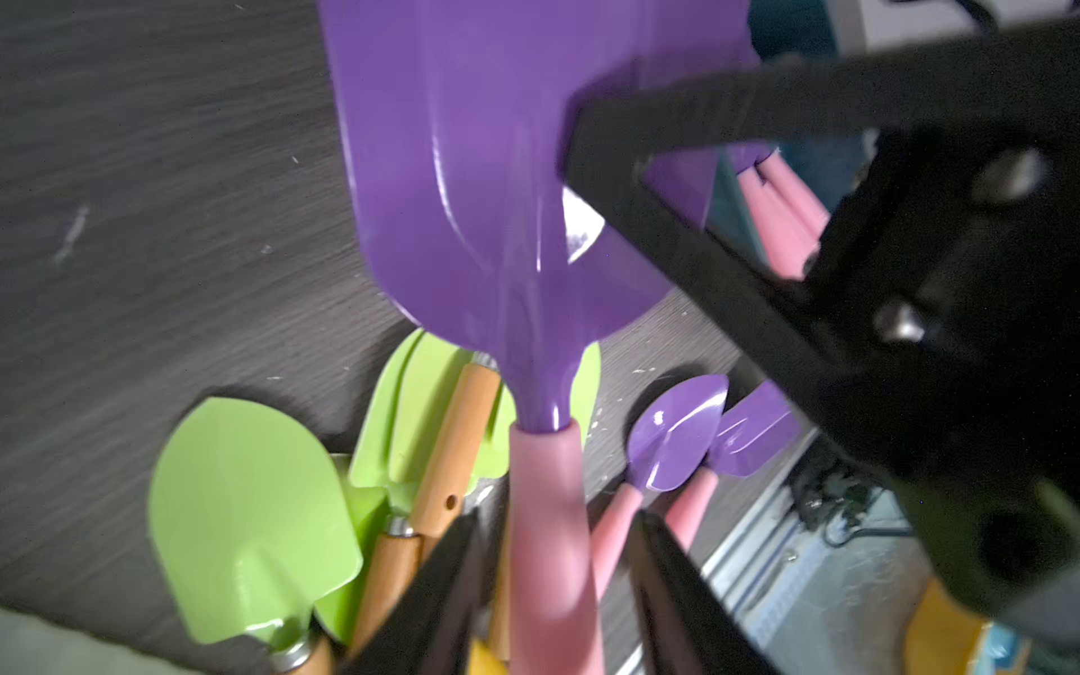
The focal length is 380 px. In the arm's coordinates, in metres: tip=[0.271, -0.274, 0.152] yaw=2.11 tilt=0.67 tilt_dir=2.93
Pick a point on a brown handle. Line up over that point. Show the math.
Brown handle: at (436, 507)
Where the gripper would land: (549, 538)
Gap right in the image ≈ -0.009 m
Gap up in the image ≈ -0.027 m (as if seen from straight overhead; perspective puts the point's pixel above the landing spot)
Image right, in the arm's axes = (cos(yaw), sin(yaw)) = (cos(2.11), sin(2.11)) = (-0.513, 0.858)
Image up, in the arm's axes = (-sin(yaw), cos(yaw)) = (-0.858, -0.513)
Move = gap right · image right + gap up · image up = -0.009 · (-0.513, 0.858) + (-0.027) · (-0.858, -0.513) = (0.028, 0.006) m
Goal = tip + move = (0.271, -0.274) + (0.028, 0.006) = (0.299, -0.268) m
Distance to move = √(0.028² + 0.006²) = 0.029 m
Lined up to begin with (within 0.02 m)? 0.029 ≥ 0.02, so no
